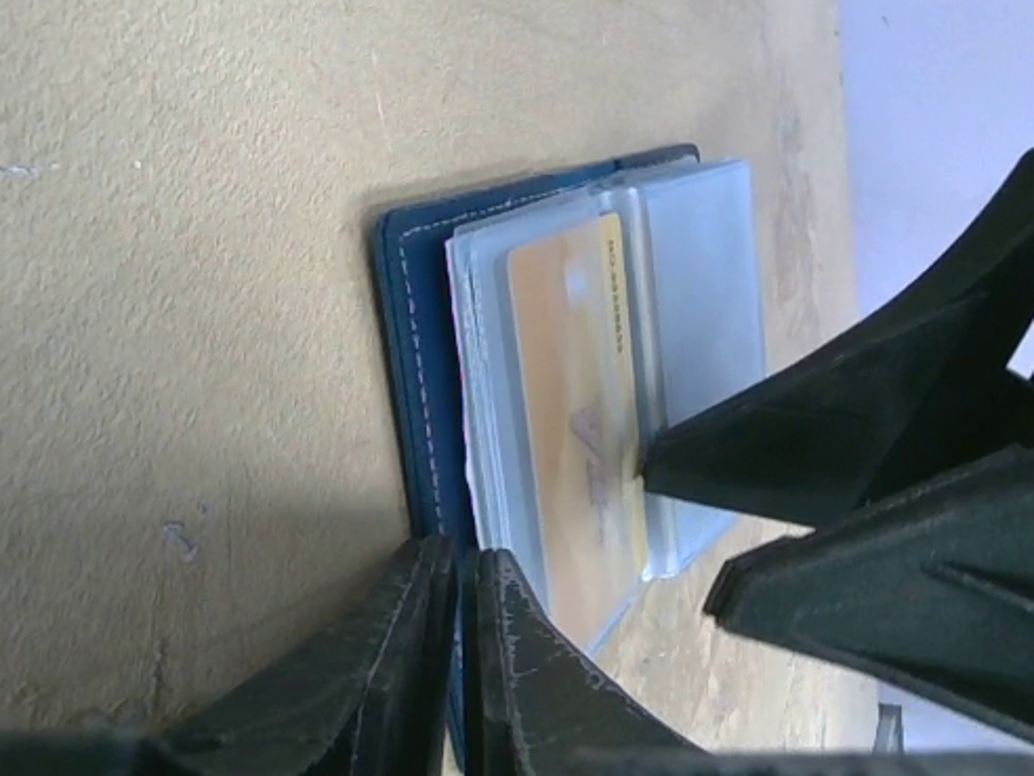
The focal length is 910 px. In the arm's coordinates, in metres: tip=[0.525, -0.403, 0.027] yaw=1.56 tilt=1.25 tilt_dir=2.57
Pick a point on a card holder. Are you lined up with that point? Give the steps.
Card holder: pixel (417, 354)
Going straight down, the gripper lands at: (409, 557)
Gap right in the image ~ -0.007 m
Gap up in the image ~ 0.033 m
Image right, in the arm's axes = (cos(yaw), sin(yaw)) = (cos(1.56), sin(1.56)) = (0.011, 1.000)
Image up, in the arm's axes = (-sin(yaw), cos(yaw)) = (-1.000, 0.011)
Move = gap right * image right + gap up * image up = -0.007 * (0.011, 1.000) + 0.033 * (-1.000, 0.011) = (-0.033, -0.007) m
Goal = tip + move = (0.525, -0.403) + (-0.033, -0.007) = (0.492, -0.410) m
Distance to move = sqrt((-0.033)**2 + (-0.007)**2) = 0.034 m
Lined up (within 0.02 m)? 0.034 >= 0.02, so no
